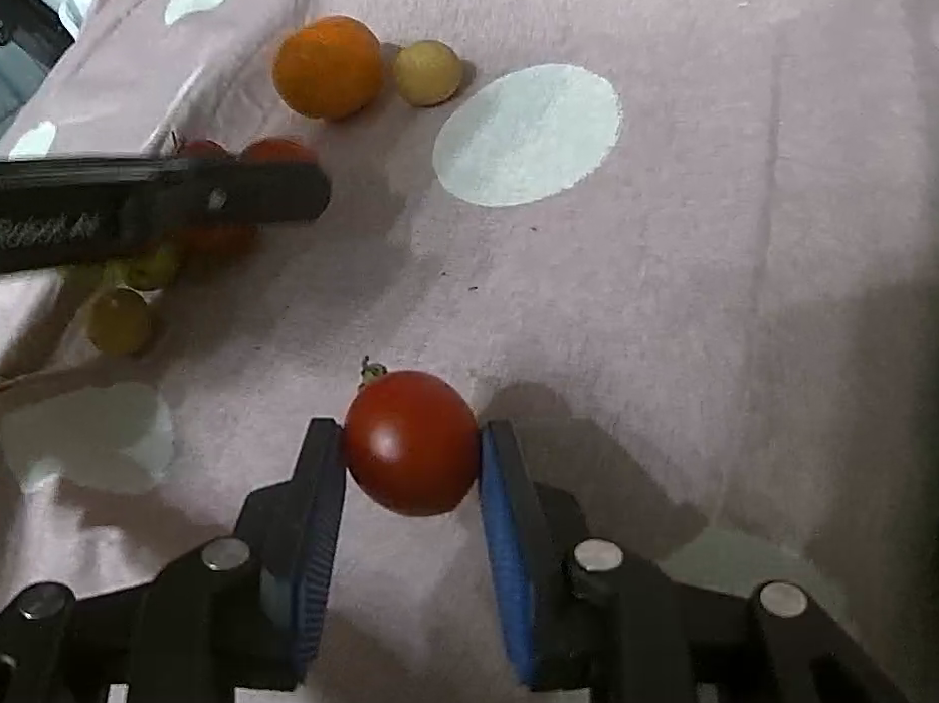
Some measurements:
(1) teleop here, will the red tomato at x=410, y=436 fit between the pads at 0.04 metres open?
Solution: Yes
